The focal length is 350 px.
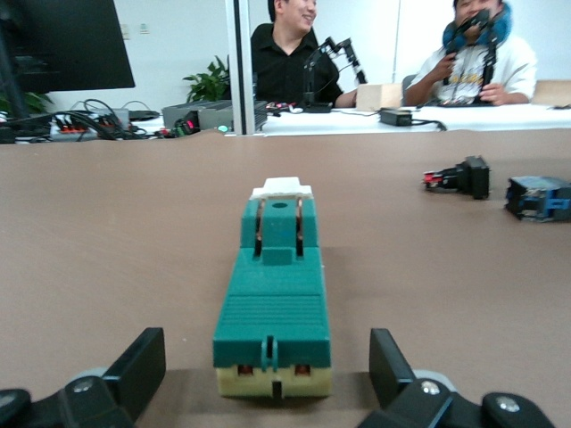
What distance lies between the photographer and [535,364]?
15.0 cm

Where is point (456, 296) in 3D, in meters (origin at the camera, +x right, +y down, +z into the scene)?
(0.096, 0.045, 0.196)

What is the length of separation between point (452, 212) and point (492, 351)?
0.18 meters

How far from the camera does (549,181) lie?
0.30 m

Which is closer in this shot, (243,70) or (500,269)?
(500,269)

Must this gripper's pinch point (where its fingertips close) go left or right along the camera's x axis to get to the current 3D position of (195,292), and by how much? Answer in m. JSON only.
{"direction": "left", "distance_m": 0.045}

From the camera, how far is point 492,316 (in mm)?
179

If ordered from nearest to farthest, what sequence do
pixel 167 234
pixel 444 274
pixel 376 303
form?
pixel 376 303
pixel 444 274
pixel 167 234

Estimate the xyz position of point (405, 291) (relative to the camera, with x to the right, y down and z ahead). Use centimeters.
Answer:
(6.9, 4.3, 20.3)

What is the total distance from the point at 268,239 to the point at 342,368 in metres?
0.07

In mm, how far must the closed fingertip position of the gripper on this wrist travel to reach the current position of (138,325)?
69

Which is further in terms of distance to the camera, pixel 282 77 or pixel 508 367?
pixel 282 77

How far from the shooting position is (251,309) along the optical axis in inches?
5.53

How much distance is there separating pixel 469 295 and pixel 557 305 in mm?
44

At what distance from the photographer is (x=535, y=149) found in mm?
543

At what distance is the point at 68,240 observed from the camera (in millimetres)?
275

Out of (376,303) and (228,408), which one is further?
(376,303)

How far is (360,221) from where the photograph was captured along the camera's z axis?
0.980 feet

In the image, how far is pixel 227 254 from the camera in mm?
248

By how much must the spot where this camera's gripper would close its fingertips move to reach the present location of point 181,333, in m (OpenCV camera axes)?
(-0.043, -0.005, 0.008)

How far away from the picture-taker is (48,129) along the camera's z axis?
795 mm

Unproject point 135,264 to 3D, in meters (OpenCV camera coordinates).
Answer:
(-0.105, 0.032, 0.236)

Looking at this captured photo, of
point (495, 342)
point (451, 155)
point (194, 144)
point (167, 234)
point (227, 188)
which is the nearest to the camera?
point (495, 342)

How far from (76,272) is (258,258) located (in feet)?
0.44

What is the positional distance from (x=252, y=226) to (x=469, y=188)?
26.8cm

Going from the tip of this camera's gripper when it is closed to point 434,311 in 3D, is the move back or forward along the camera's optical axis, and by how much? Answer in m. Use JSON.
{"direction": "forward", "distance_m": 0.020}

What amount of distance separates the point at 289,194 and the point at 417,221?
138 mm
